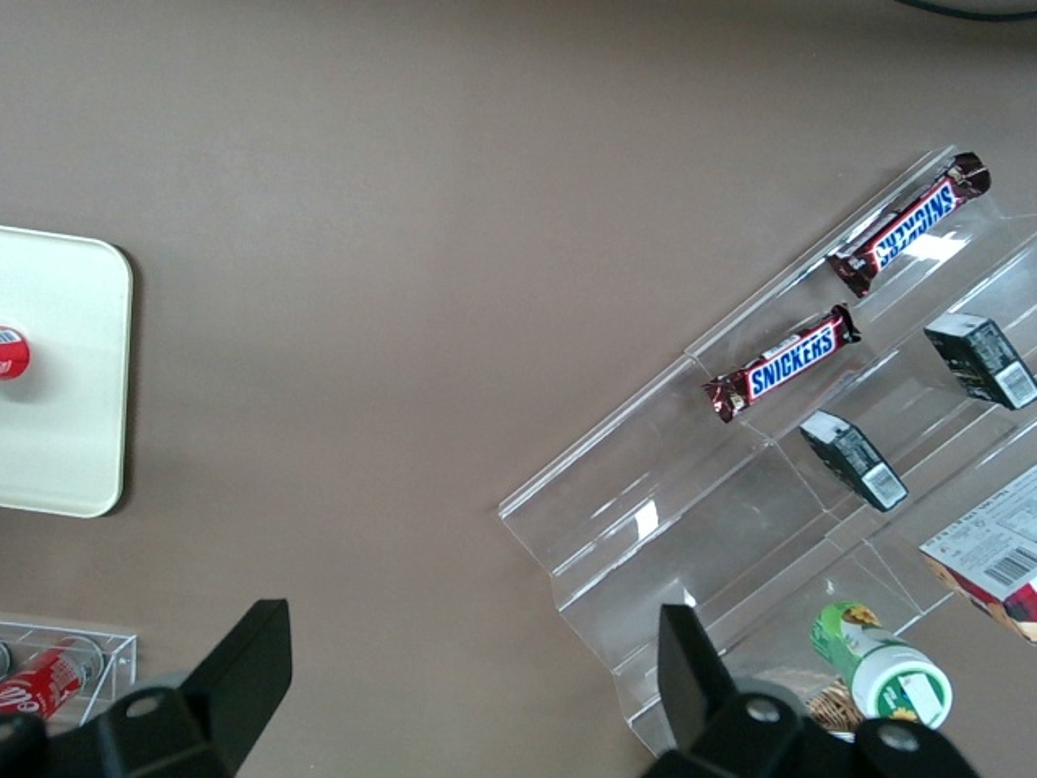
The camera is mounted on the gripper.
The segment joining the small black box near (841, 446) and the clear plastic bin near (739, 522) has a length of 177mm.
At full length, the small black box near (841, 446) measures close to 85mm.
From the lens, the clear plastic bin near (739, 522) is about 613mm away.
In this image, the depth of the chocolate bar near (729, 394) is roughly 527mm.
